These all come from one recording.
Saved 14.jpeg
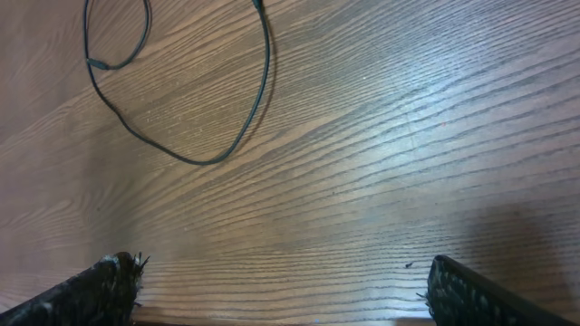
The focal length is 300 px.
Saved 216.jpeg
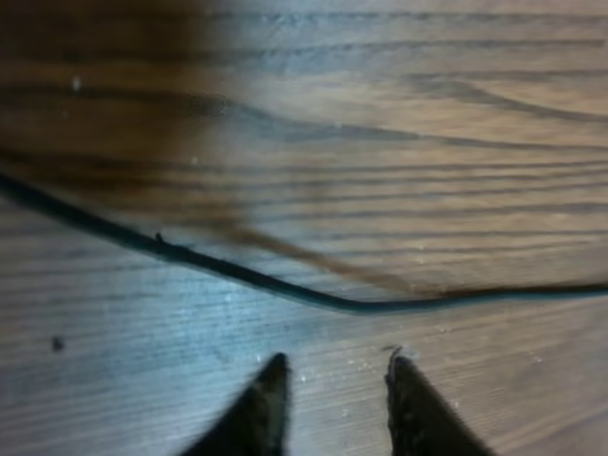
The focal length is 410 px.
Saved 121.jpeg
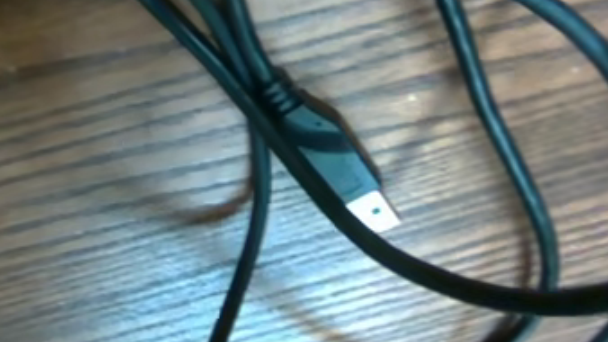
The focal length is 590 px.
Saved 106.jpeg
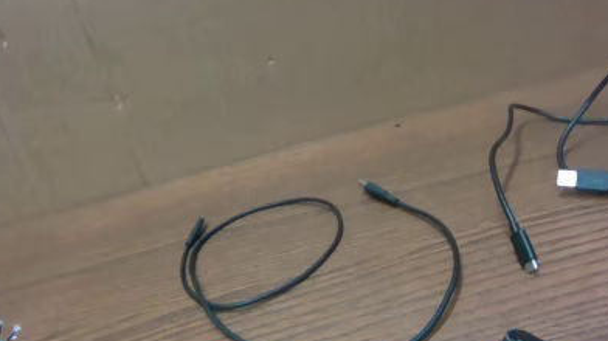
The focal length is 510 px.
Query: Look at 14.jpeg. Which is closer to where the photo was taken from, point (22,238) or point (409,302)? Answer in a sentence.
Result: Between point (22,238) and point (409,302), the one closer to the camera is point (409,302).
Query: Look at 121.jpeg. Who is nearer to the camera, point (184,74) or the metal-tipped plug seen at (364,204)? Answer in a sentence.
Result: Out of point (184,74) and the metal-tipped plug seen at (364,204), closest to the camera is point (184,74).
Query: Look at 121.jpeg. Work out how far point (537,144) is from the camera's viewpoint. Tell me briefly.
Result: From the lens, point (537,144) is about 0.158 m away.
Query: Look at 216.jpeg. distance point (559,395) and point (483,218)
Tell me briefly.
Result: The distance of point (559,395) from point (483,218) is about 0.135 m.
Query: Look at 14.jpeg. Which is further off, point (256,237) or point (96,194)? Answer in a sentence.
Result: Of point (256,237) and point (96,194), the one sitting further away is point (96,194).
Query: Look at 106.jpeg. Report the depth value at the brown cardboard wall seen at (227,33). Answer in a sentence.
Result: The estimated depth of the brown cardboard wall seen at (227,33) from the camera is 0.572 m.
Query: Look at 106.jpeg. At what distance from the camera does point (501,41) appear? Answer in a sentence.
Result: Seen from the camera, point (501,41) lies at a depth of 0.606 m.
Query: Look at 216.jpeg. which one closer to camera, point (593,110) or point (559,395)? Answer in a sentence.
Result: Between point (593,110) and point (559,395), the one more in the foreground is point (593,110).
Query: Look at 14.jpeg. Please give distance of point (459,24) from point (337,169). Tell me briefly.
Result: The 3D distance between point (459,24) and point (337,169) comes to 0.145 m.
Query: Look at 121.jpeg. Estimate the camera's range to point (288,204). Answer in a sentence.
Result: The estimated depth of point (288,204) from the camera is 0.147 m.
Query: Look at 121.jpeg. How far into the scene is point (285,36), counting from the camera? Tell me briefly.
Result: Along the camera's viewing axis, point (285,36) is 0.130 m out.
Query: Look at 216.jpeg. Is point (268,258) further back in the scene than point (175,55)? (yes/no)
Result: Yes
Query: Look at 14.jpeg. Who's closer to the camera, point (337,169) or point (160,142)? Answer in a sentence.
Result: Out of point (337,169) and point (160,142), closest to the camera is point (337,169).
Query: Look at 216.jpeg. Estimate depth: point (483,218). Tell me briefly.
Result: Point (483,218) lies at roughly 0.126 m from the camera.
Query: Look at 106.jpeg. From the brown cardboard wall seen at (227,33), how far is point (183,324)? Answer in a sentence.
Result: From the brown cardboard wall seen at (227,33) to point (183,324) it is 0.336 m.
